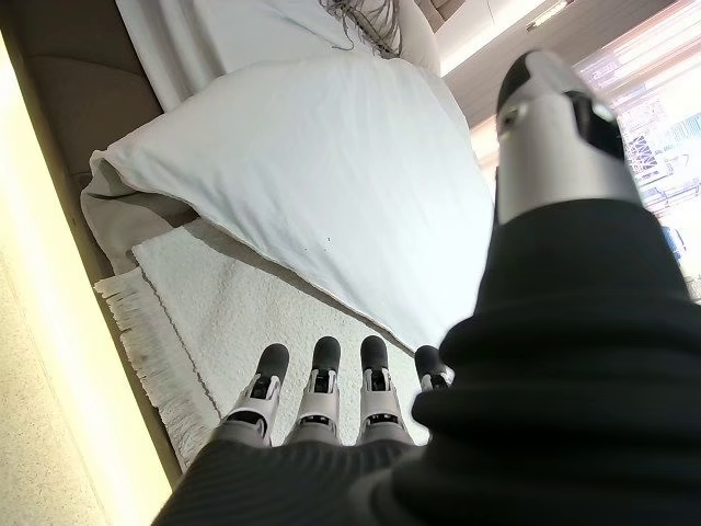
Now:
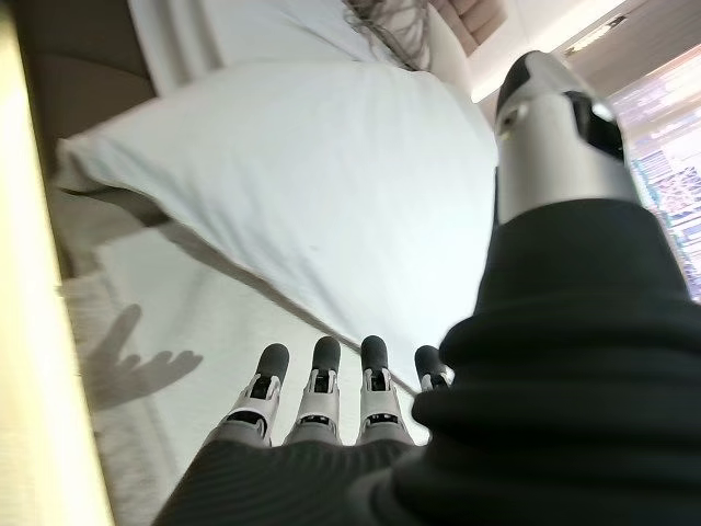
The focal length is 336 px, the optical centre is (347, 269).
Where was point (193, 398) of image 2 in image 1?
[237, 371]
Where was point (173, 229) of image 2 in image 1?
[199, 227]
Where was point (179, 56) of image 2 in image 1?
[176, 56]
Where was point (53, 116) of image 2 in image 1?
[64, 122]
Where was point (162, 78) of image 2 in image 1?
[160, 77]
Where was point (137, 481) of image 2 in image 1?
[198, 442]
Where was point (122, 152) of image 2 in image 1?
[152, 161]
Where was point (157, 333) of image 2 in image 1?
[199, 320]
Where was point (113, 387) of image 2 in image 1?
[165, 367]
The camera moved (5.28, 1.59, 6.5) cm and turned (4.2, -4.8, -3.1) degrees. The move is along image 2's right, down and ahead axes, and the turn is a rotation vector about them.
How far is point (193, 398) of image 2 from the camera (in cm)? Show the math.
Match in image 1: (237, 371)
Lens distortion: small
With the camera's turn undone = (237, 371) rotated by (-4.2, 4.8, 3.1) degrees = (259, 390)
Shift in x = 259 - 193 = 66 px
Pixels from centre = 259 - 347 = -88 px
Depth = (focal length × move right - pixels from centre × move ahead) / shift = (336 × 5.28 - (-88) × 6.5) / 66 = (1774.08 - (-572)) / 66 = 2346.08 / 66 = 35.5 cm
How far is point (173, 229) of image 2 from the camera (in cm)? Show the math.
Match in image 1: (199, 227)
Lens distortion: small
With the camera's turn undone = (199, 227) rotated by (-4.2, 4.8, 3.1) degrees = (234, 246)
Shift in x = 234 - 173 = 61 px
Pixels from centre = 234 - 347 = -113 px
Depth = (focal length × move right - pixels from centre × move ahead) / shift = (336 × 5.28 - (-113) × 6.5) / 61 = (1774.08 - (-734.5)) / 61 = 2508.58 / 61 = 41.1 cm
